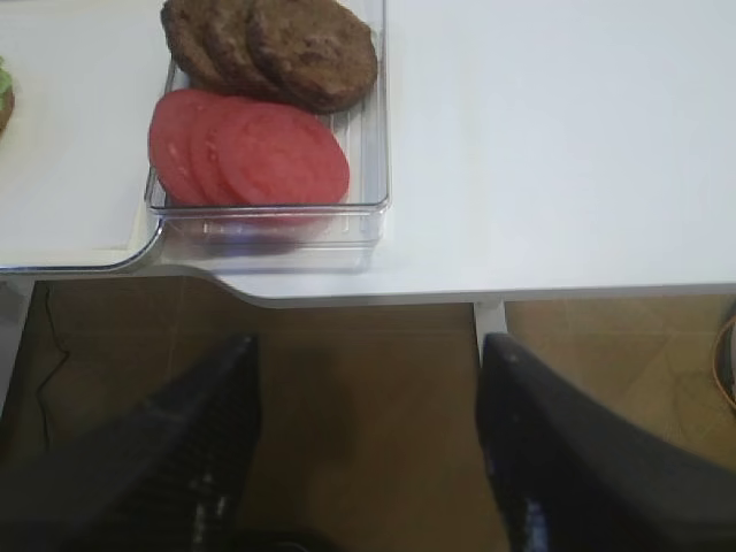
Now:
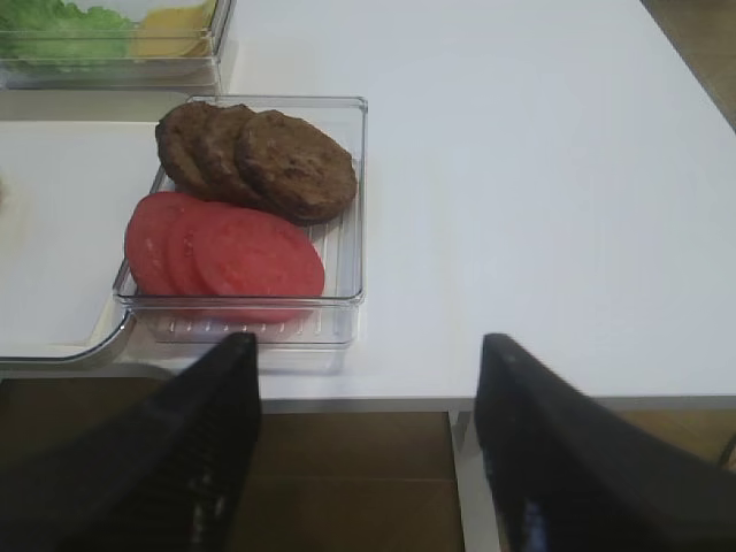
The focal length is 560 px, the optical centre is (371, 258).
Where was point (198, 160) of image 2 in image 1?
[210, 50]
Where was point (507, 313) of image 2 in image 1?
[534, 204]
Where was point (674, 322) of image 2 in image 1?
[704, 209]
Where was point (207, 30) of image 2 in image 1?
out of view
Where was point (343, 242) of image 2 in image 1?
[366, 133]
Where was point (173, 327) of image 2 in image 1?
[206, 228]
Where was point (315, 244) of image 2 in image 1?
[338, 135]
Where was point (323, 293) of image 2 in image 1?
[349, 194]
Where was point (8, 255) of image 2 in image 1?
[34, 156]
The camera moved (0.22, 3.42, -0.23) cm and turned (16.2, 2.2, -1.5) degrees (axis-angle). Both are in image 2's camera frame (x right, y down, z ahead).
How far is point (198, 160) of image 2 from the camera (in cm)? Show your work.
In image 1: (210, 50)
Lens distortion: small
Without the rotation = (210, 50) rotated by (-16.2, -2.2, 1.5) degrees = (200, 212)
Shift in y = 212 - 160 = 52 px
Pixels from centre = 212 - 258 = -46 px
Depth = (focal length * move down - pixels from centre * move ahead) / shift = (560 * 3.42 - (-46) * (-0.23)) / 52 = (1915.2 - 10.58) / 52 = 1904.62 / 52 = 36.6 cm
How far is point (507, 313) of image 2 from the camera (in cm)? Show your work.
In image 1: (534, 204)
Lens distortion: small
Without the rotation = (534, 204) rotated by (-16.2, -2.2, 1.5) degrees = (512, 368)
Shift in y = 368 - 313 = 55 px
Pixels from centre = 368 - 258 = 110 px
Depth = (focal length * move down - pixels from centre * move ahead) / shift = (560 * 3.42 - 110 * (-0.23)) / 55 = (1915.2 - (-25.3)) / 55 = 1940.5 / 55 = 35.3 cm
